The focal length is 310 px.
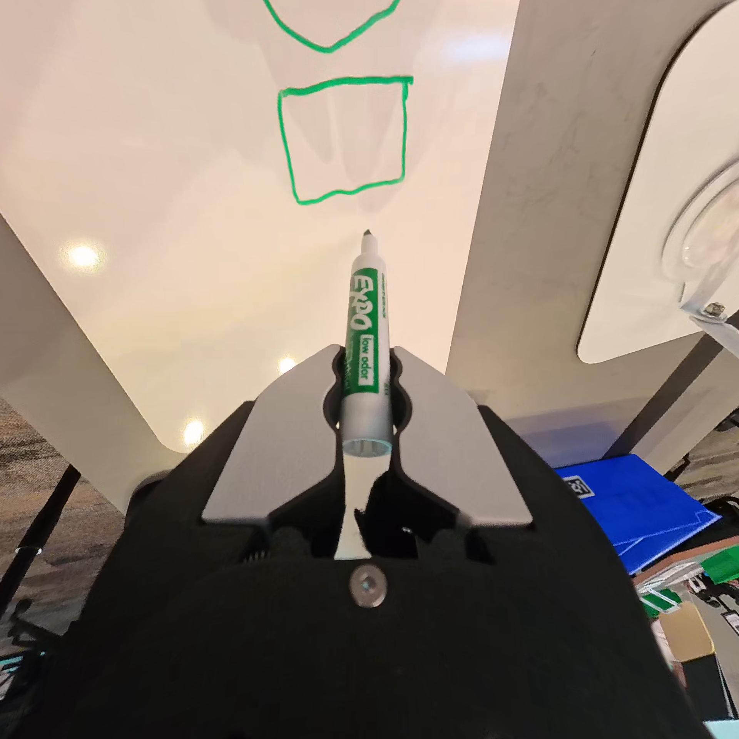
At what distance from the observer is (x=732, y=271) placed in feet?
0.828

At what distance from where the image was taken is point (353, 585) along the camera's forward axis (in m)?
0.051

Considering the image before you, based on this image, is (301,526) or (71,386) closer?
(301,526)

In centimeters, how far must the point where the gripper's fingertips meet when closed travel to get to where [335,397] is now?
4.7

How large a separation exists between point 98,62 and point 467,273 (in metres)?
0.196

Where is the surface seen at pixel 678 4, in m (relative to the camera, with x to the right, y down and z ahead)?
(0.143, -0.169, 0.144)

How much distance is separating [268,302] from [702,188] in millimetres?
289

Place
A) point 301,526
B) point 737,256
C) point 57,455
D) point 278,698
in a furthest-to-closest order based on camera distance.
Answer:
1. point 57,455
2. point 737,256
3. point 301,526
4. point 278,698

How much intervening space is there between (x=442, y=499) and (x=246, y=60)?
0.571ft

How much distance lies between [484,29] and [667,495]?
1.681 feet

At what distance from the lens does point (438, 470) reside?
7.4 centimetres

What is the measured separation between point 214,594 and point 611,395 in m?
0.411

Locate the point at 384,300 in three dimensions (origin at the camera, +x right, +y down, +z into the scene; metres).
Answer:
(0.006, -0.029, 0.129)

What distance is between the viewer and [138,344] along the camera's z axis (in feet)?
0.607

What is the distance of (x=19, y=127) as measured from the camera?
121 millimetres

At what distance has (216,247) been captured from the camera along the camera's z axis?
0.533ft

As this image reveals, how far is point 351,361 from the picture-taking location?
0.111 m

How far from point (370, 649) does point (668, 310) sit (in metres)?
0.354

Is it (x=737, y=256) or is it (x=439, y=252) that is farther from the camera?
(x=737, y=256)

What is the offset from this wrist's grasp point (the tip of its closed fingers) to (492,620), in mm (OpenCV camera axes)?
(19, 45, -98)

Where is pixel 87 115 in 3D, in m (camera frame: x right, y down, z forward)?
(-0.112, -0.101, 0.123)

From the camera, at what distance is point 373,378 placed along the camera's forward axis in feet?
0.345

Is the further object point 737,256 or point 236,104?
point 737,256

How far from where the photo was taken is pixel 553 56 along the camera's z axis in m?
0.145

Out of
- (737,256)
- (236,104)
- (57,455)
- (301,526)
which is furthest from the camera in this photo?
(57,455)

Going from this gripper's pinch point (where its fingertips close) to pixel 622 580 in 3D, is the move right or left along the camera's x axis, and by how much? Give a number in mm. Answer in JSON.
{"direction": "right", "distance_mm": 45}

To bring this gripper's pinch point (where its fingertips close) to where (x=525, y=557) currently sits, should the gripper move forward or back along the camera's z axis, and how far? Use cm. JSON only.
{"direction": "back", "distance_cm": 8.7}
